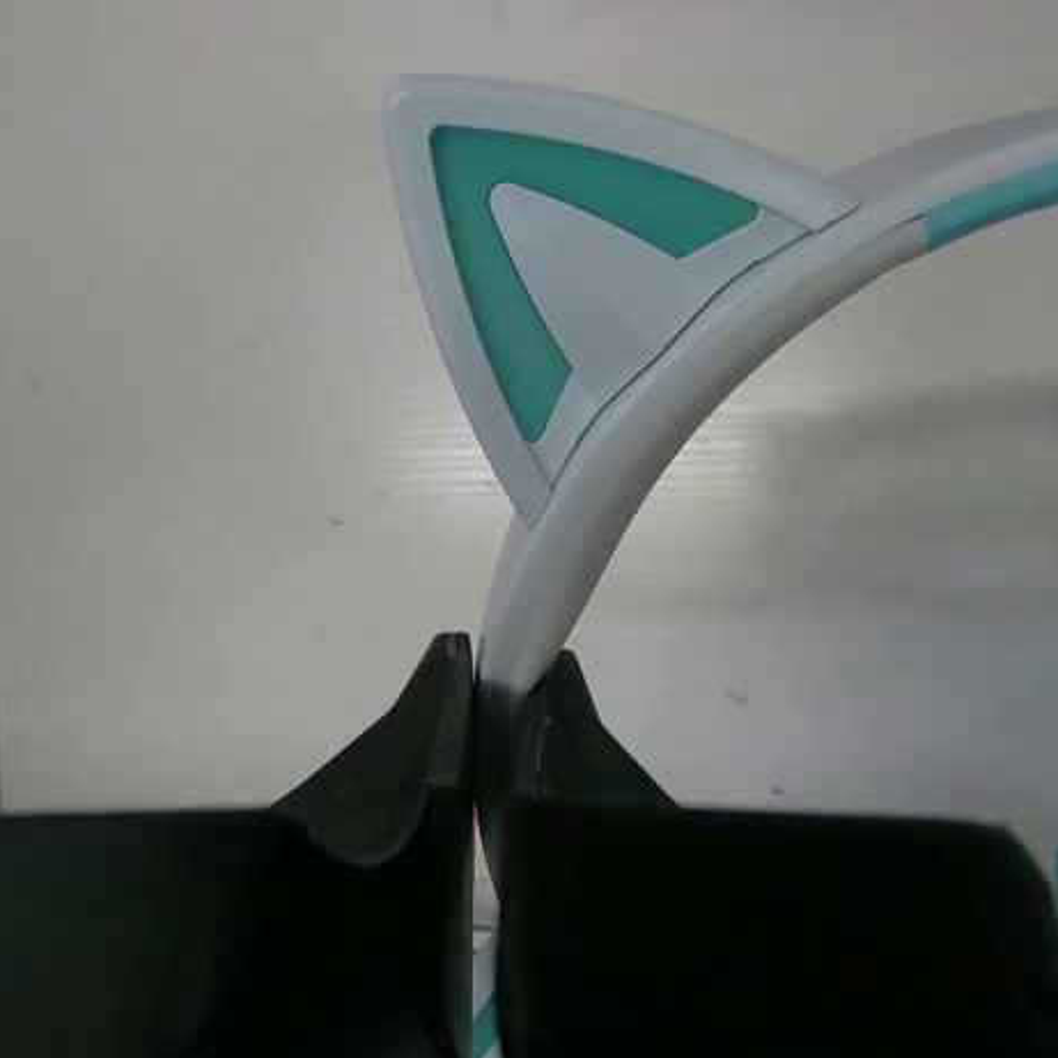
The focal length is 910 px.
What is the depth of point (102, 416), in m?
0.437
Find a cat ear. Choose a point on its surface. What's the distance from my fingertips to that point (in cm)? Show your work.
Where the fingertips would meet: at (509, 660), depth ~ 14.9 cm
Cat ear: at (574, 223), depth ~ 10.5 cm
Ahead = object depth - fingertip depth = 10.5 - 14.9 = -4.4 cm
Right of the fingertips ~ 0.9 cm
Down from the fingertips ~ -5.6 cm
Straight-line distance = sqrt(ahead**2 + right**2 + down**2) = sqrt((-4.4)**2 + 0.9**2 + (-5.6)**2) = 7.2 cm
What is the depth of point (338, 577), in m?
0.406
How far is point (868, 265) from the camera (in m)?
0.103
